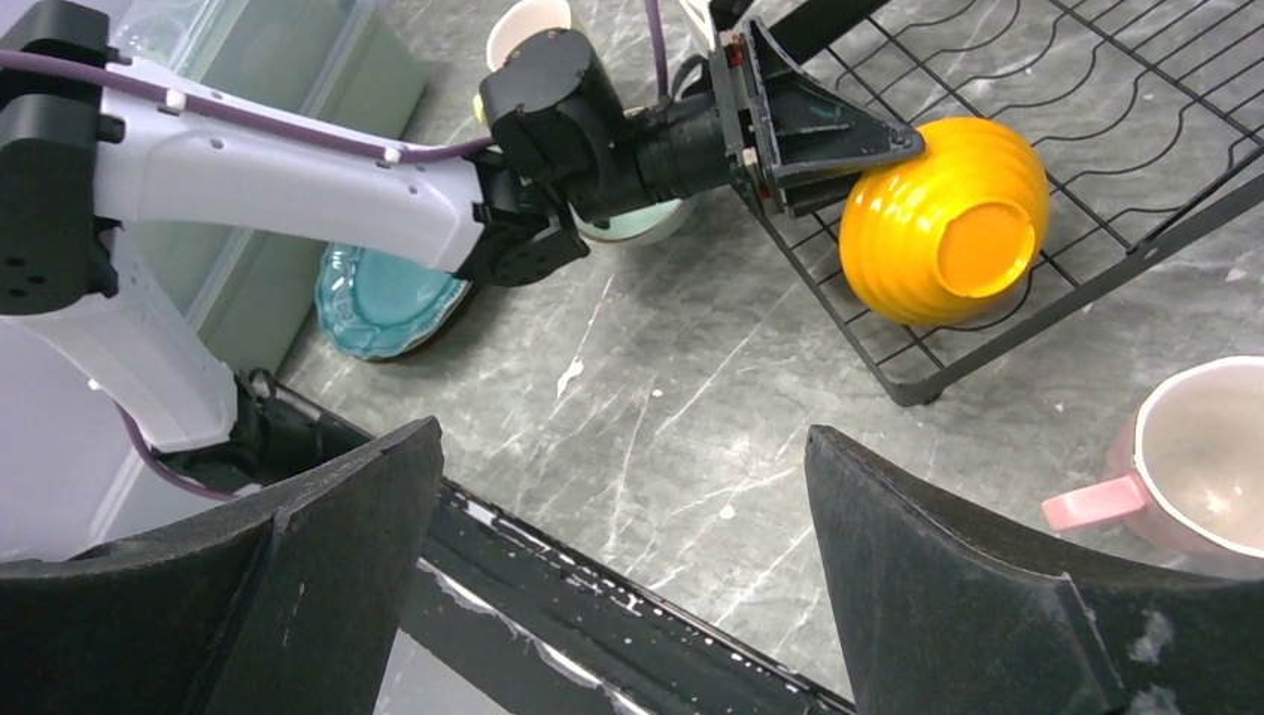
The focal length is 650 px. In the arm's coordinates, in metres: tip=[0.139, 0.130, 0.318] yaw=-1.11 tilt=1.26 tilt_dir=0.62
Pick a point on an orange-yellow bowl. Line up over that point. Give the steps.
Orange-yellow bowl: at (945, 212)
Where the gripper would land: (846, 536)
Offset right in the picture ≈ 0.085 m
Offset up in the picture ≈ 0.155 m
Picture right, in the arm's axes = (cos(yaw), sin(yaw)) = (cos(-1.11), sin(-1.11)) = (0.445, -0.896)
Picture up, in the arm's axes = (-sin(yaw), cos(yaw)) = (0.896, 0.445)
Move = offset right * picture right + offset up * picture up = 0.085 * (0.445, -0.896) + 0.155 * (0.896, 0.445) = (0.177, -0.007) m
Goal = tip + move = (0.139, 0.130) + (0.177, -0.007) = (0.316, 0.123) m
Length of the move = sqrt(0.177^2 + (-0.007)^2) = 0.177 m
Lined up to begin with (within 0.02 m)? 0.177 >= 0.02, so no
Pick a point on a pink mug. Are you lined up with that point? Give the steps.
Pink mug: at (1182, 484)
Where the gripper would land: (846, 536)
Offset right in the picture ≈ 0.180 m
Offset up in the picture ≈ 0.020 m
Picture right, in the arm's axes = (cos(yaw), sin(yaw)) = (cos(-1.11), sin(-1.11)) = (0.445, -0.896)
Picture up, in the arm's axes = (-sin(yaw), cos(yaw)) = (0.896, 0.445)
Move = offset right * picture right + offset up * picture up = 0.180 * (0.445, -0.896) + 0.020 * (0.896, 0.445) = (0.098, -0.152) m
Goal = tip + move = (0.139, 0.130) + (0.098, -0.152) = (0.237, -0.022) m
Length of the move = sqrt(0.098^2 + (-0.152)^2) = 0.181 m
Lined up (within 0.02 m)? 0.181 >= 0.02, so no
